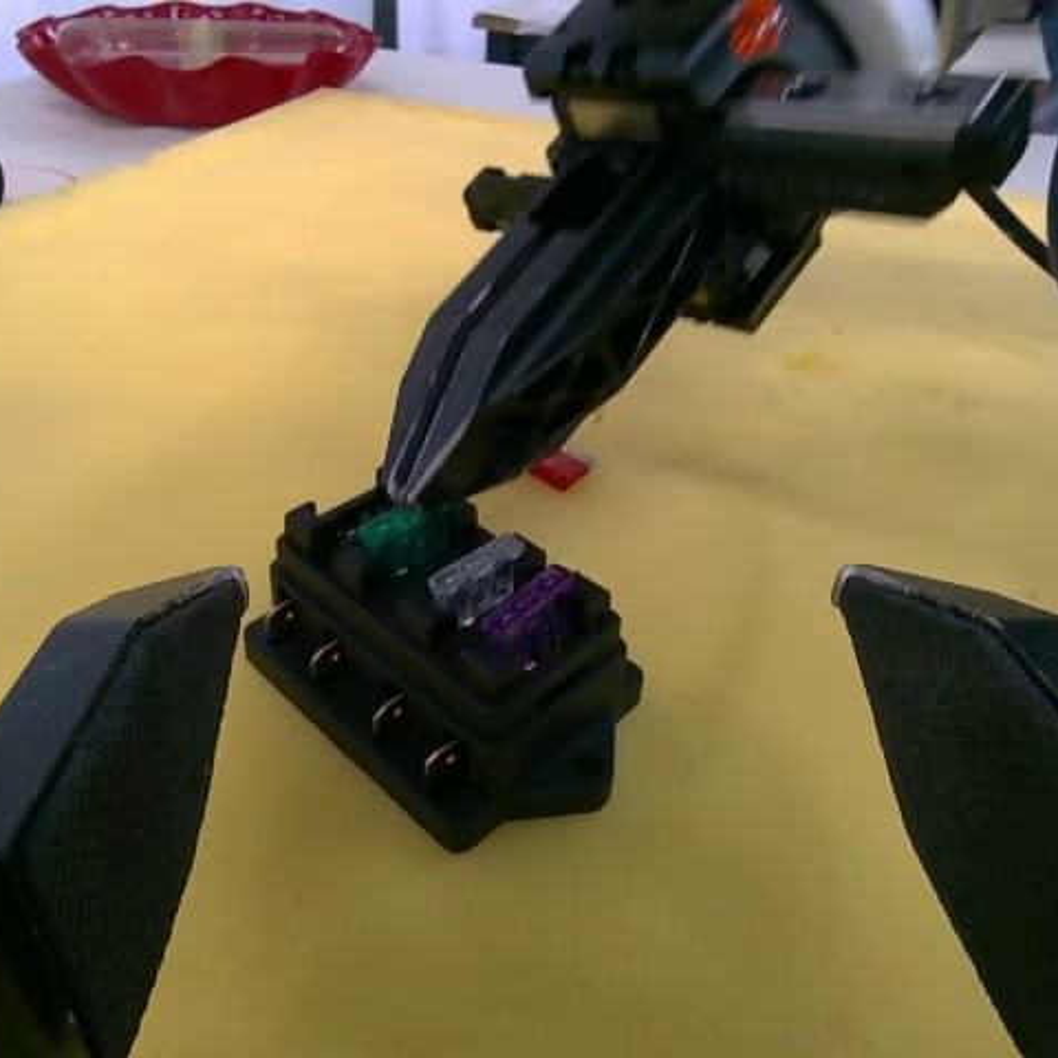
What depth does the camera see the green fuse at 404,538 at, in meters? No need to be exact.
0.16m.
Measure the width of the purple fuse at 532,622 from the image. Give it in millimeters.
12mm.
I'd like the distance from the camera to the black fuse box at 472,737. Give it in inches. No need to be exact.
6in.
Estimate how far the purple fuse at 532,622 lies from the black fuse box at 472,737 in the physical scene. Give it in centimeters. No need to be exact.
2cm.
